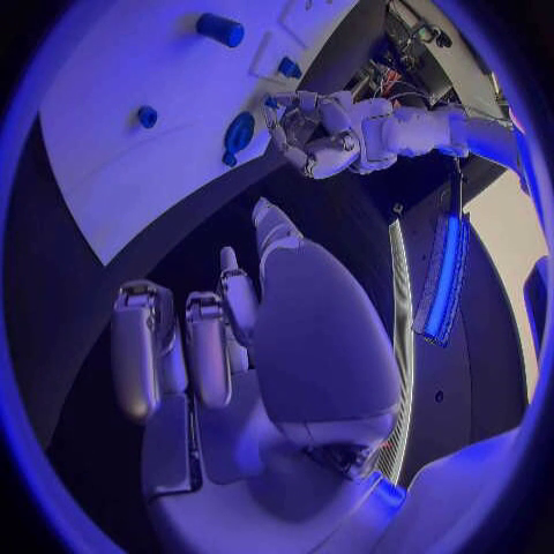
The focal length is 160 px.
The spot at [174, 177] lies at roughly 16.8 centimeters from the camera.
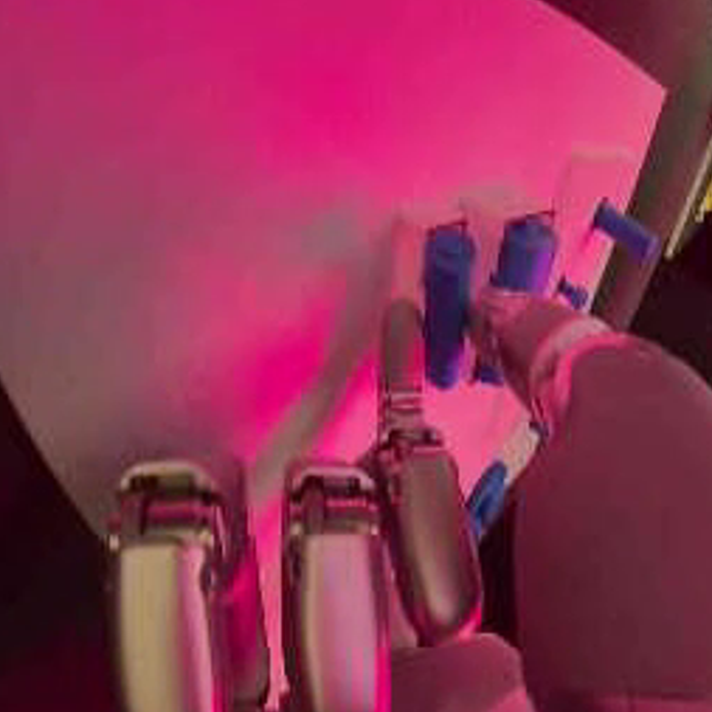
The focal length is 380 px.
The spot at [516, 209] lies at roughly 13.4 centimeters from the camera.
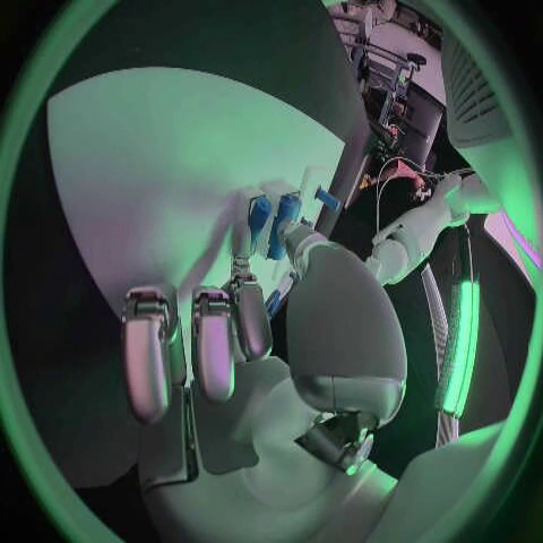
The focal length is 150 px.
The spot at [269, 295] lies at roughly 34.4 centimeters from the camera.
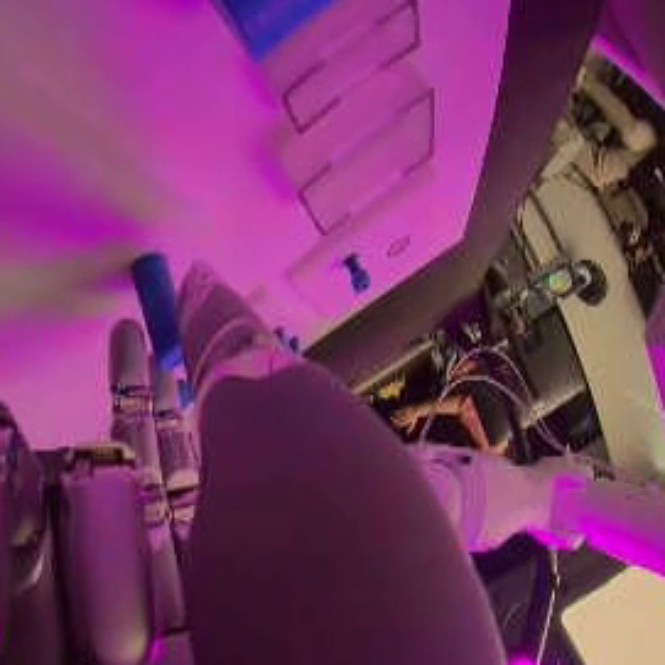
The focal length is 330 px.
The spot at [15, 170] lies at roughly 6.5 centimeters from the camera.
